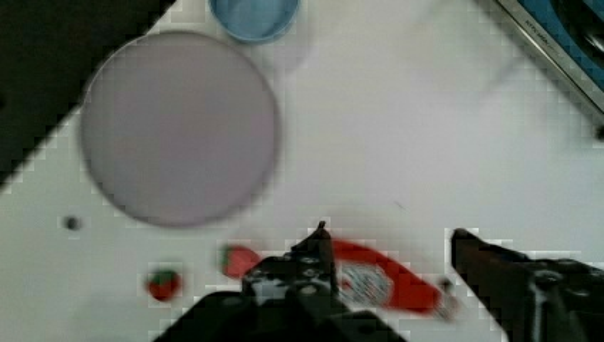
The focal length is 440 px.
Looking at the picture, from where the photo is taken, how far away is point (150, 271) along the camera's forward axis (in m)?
0.53

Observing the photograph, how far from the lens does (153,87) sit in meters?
0.50

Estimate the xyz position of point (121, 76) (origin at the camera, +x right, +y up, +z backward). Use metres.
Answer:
(-0.212, 0.102, -0.501)

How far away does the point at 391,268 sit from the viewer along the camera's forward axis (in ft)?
1.67

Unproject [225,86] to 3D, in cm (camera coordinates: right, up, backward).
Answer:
(-9.6, 9.3, -50.9)

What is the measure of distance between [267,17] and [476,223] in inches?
13.60

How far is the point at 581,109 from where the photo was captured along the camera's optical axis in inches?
20.81

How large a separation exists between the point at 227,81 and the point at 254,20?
0.264 feet

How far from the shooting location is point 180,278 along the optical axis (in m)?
0.53

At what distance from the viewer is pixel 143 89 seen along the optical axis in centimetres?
50.2

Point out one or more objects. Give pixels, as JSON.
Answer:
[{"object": "white table", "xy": [399, 143]}, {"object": "ketchup bottle", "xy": [378, 281]}]

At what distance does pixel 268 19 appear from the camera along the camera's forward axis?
1.698ft

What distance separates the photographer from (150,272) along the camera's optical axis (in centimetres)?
53.2
